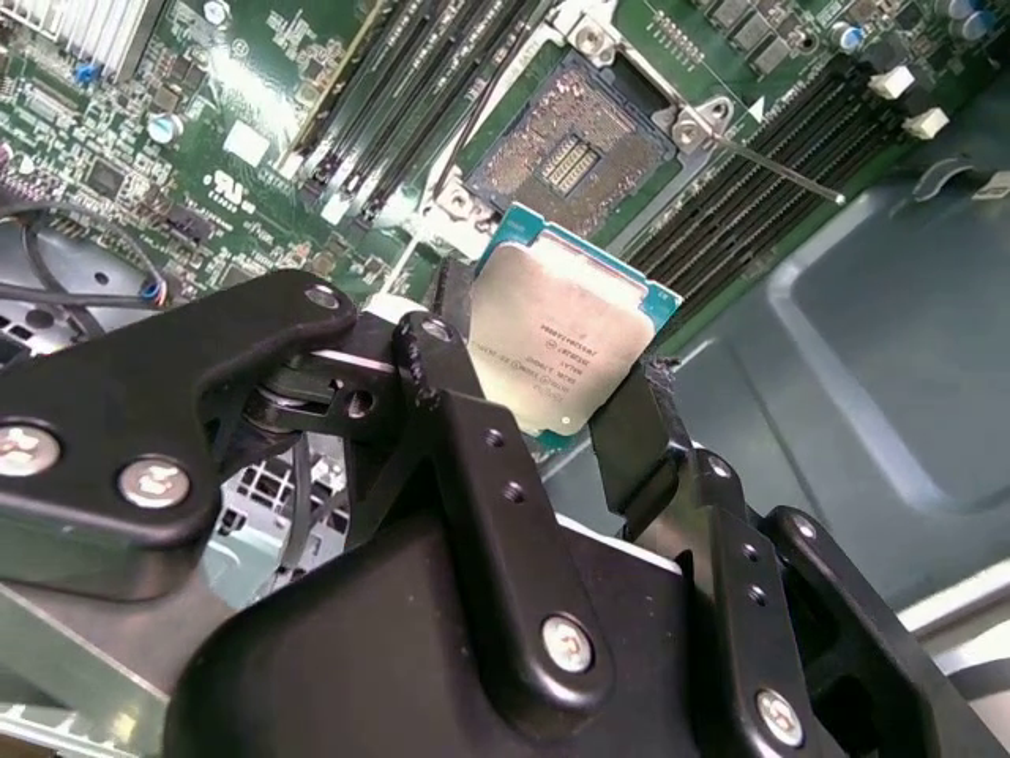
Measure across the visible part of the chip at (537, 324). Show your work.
True size ≈ 4.2 cm
Edge pixels: (472, 286), (624, 376)
Apparent size = √((624 - 472)² + (376 - 286)²) = 177 px
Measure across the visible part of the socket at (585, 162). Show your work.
True size ≈ 5.0 cm
Edge pixels: (524, 105), (626, 200)
Apparent size = √((626 - 524)² + (200 - 105)²) = 139 px
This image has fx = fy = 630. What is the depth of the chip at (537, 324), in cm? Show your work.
Depth = focal length × true size / apparent size = 630 × 4.2 / 177 = 14.9 cm
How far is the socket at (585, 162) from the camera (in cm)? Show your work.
Depth = focal length × true size / apparent size = 630 × 5.0 / 139 = 22.7 cm
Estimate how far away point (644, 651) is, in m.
0.076
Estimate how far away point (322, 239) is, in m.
0.245
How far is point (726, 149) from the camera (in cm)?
22.2
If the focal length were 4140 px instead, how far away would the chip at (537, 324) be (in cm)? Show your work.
Depth = focal length × true size / apparent size = 4140 × 4.2 / 177 = 98.2 cm
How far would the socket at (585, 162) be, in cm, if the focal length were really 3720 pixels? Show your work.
Depth = focal length × true size / apparent size = 3720 × 5.0 / 139 = 133.8 cm
